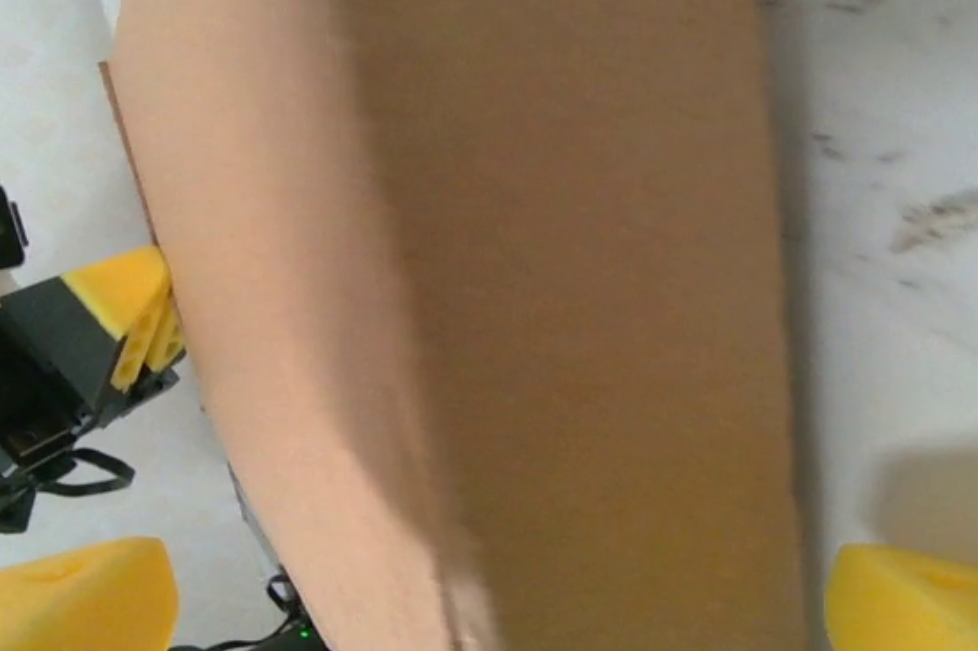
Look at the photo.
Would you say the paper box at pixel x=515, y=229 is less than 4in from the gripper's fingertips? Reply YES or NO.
YES
